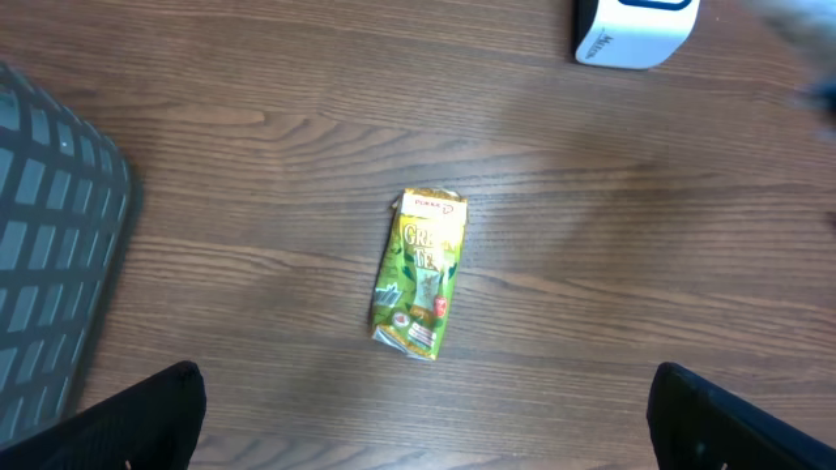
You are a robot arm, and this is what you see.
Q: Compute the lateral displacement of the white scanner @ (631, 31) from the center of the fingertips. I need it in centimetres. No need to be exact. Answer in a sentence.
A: The lateral move that lines the hand up with the white scanner @ (631, 31) is 18 centimetres to the right.
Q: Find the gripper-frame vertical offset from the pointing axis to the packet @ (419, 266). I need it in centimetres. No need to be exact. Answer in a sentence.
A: The TCP, moving up or down in the gripper's own frame to center on the packet @ (419, 266), needs to go 10 centimetres down.
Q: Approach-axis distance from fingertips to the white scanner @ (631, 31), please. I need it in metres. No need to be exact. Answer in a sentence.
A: Counting only the direction the gripper points, the white scanner @ (631, 31) is ahead of the jaw tips by 0.34 metres.
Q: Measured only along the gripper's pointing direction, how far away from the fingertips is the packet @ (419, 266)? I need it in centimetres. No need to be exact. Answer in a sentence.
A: In the gripper's forward direction, the gap from the tips to the packet @ (419, 266) measures 22 centimetres.
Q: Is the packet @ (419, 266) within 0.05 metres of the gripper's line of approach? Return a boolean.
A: False
